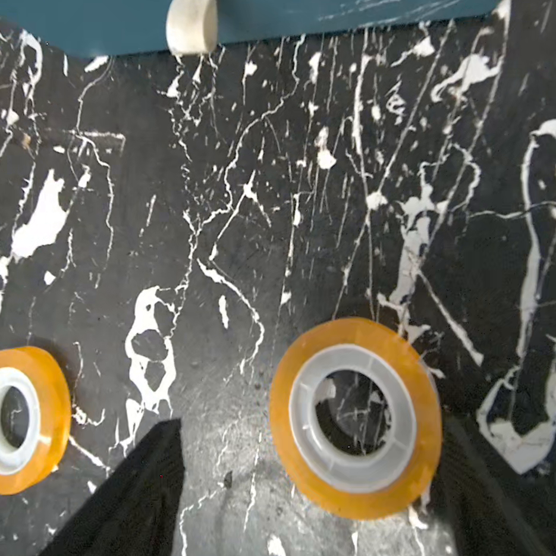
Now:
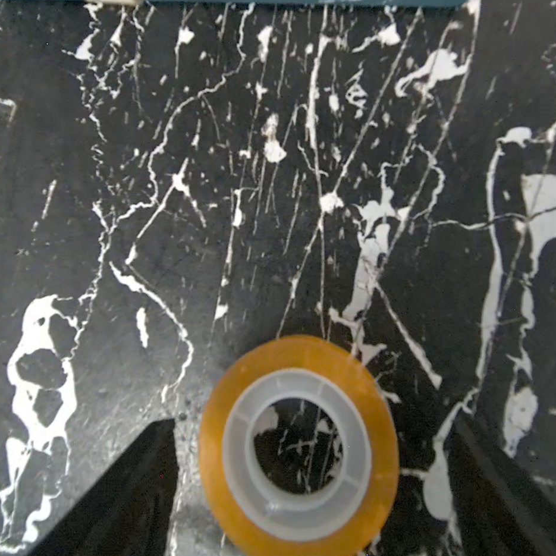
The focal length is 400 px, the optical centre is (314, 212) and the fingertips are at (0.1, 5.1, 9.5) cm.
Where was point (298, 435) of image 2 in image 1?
[354, 405]
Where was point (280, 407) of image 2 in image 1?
[336, 379]
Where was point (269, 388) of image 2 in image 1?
[325, 361]
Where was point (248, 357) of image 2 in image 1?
[307, 334]
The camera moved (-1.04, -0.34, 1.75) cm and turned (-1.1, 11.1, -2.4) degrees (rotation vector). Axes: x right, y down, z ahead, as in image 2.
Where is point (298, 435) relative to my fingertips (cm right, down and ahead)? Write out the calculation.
In image 1: (354, 405)
Lens distortion: small
Without the rotation = (354, 405) rotated by (1.1, -11.1, 2.4) degrees = (268, 396)
Parallax in y = 396 − 435 = -39 px
Pixels from centre = 396 − 212 = 184 px
Depth = (focal length × move down − pixels from centre × move ahead) ÷ parallax = (400 × (-0.34) − 184 × 1.75) ÷ (-39) = (-136 − 322) ÷ (-39) = -458 ÷ (-39) = 11.7 cm
Right of the camera ≈ -0.4 cm
Down from the camera ≈ 6.1 cm
From the fingertips = (right, down, depth) − fingertips = (-0.4, 6.1, 11.7) − (0.1, 5.1, 9.5) = (-0.5, 1.0, 2.2) cm
Between the fingers? no
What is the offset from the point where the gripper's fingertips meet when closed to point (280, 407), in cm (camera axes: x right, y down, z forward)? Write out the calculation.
In image 1: (336, 379)
Lens distortion: small
Without the rotation = (336, 379) rotated by (1.1, -11.1, 2.4) degrees = (251, 371)
Parallax in y = 371 − 407 = -36 px
Pixels from centre = 371 − 212 = 159 px
Depth = (focal length × move down − pixels from centre × move ahead) ÷ parallax = (400 × (-0.34) − 159 × 1.75) ÷ (-36) = (-136 − 278.25) ÷ (-36) = -414.25 ÷ (-36) = 11.5 cm
Right of the camera ≈ -1.0 cm
Down from the camera ≈ 5.2 cm
From the fingertips = (right, down, depth) − fingertips = (-1.0, 5.2, 11.5) − (0.1, 5.1, 9.5) = (-1.1, 0.1, 2.0) cm
Between the fingers? no
